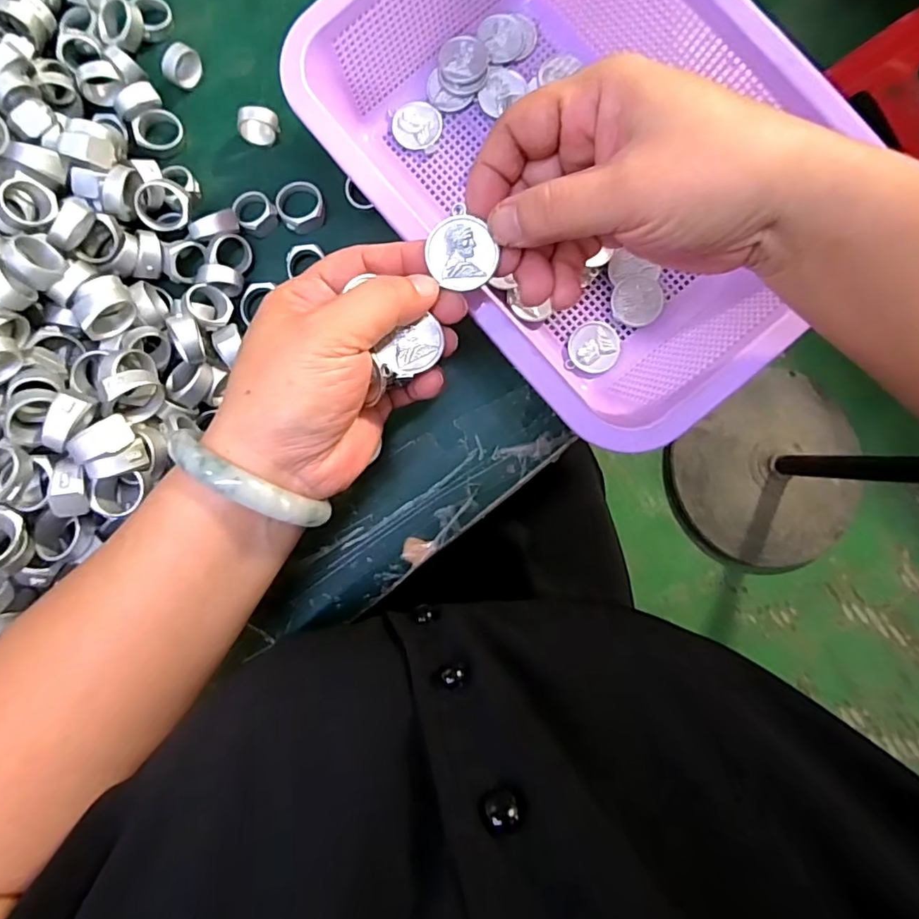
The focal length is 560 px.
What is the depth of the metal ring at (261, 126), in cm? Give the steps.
Opposite edges: (237, 126), (280, 126)
Physical size ≈ 2.5 cm
Size in pixels = 280 - 237 = 43 px
Depth = focal length · physical size / size in pixels = 560 · 2.5 / 43 = 32.6 cm
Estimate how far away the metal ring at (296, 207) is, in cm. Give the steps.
Opposite edges: (299, 181), (299, 233)
Physical size ≈ 3.1 cm
Size in pixels = 233 - 181 = 52 px
Depth = focal length · physical size / size in pixels = 560 · 3.1 / 52 = 33.4 cm
